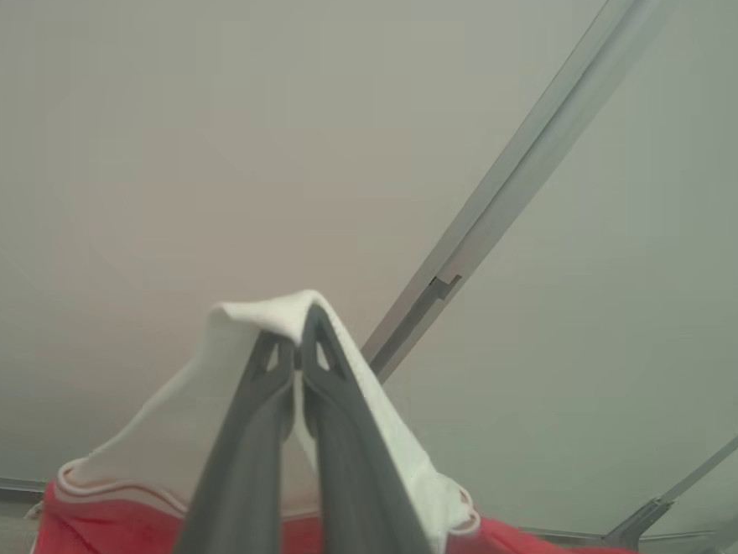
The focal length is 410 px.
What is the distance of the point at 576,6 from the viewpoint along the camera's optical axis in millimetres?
358

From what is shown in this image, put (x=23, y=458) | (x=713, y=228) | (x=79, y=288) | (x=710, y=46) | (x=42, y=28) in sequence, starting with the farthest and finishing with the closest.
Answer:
(x=713, y=228) > (x=710, y=46) > (x=23, y=458) > (x=79, y=288) > (x=42, y=28)

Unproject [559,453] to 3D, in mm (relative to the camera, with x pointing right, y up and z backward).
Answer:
(345, -323, -795)

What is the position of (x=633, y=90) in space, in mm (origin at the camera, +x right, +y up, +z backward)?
(252, 179, -433)

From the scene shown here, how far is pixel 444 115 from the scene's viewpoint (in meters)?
0.363

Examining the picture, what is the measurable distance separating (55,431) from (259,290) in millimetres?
256

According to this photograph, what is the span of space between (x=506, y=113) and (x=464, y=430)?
18.09 inches

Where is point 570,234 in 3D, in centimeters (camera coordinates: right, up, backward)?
(22.6, 4.8, -50.7)

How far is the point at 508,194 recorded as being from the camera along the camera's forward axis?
0.448 m

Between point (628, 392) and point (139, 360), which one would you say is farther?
point (628, 392)

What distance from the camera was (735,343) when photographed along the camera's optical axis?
78.2 centimetres

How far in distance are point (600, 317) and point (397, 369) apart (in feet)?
0.971

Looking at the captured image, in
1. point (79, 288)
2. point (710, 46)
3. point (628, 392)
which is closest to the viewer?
point (79, 288)

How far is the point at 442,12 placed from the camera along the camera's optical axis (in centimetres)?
31.6

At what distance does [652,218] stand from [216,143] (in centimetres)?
50.9

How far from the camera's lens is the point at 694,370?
0.789 metres

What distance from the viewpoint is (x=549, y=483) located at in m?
0.850

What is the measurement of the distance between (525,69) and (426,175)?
0.116 meters

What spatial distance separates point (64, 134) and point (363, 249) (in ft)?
0.853

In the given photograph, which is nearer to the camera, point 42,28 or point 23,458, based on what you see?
point 42,28

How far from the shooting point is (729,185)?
1.818 ft

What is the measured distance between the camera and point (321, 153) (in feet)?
1.099

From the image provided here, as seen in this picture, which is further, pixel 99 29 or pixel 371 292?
pixel 371 292
